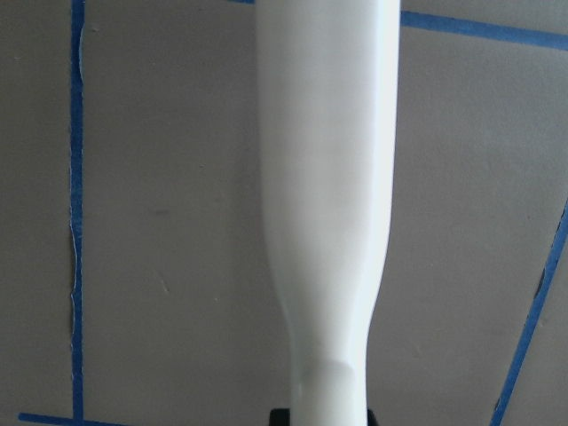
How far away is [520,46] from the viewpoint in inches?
12.32

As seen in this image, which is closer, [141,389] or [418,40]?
[418,40]

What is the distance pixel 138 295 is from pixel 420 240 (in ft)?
0.837

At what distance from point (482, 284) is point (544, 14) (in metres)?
0.223

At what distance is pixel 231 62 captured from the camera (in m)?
0.314

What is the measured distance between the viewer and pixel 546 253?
360mm

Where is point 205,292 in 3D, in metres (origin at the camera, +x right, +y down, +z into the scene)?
(-0.071, 0.073, 0.368)

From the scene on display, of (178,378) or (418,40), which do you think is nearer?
(418,40)

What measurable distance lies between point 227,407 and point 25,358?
0.648ft

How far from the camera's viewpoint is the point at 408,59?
1.033ft

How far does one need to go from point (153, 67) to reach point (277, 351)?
0.269 metres

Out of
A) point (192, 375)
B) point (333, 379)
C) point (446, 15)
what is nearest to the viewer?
point (333, 379)

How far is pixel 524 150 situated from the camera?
335 mm

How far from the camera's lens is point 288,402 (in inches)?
15.81

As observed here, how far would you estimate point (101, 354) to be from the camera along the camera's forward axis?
385 millimetres

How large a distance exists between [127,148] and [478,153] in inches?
11.30

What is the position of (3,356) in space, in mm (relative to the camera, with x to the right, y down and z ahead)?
(-266, 137, 385)

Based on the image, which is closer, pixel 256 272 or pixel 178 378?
pixel 256 272

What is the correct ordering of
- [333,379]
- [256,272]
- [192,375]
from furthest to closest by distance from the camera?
[192,375] > [256,272] > [333,379]

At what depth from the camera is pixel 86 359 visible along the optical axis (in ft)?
1.268

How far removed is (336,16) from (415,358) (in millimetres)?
360

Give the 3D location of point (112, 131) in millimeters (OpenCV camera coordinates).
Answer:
(-138, -64, 329)

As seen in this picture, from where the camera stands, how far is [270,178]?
0.113 metres
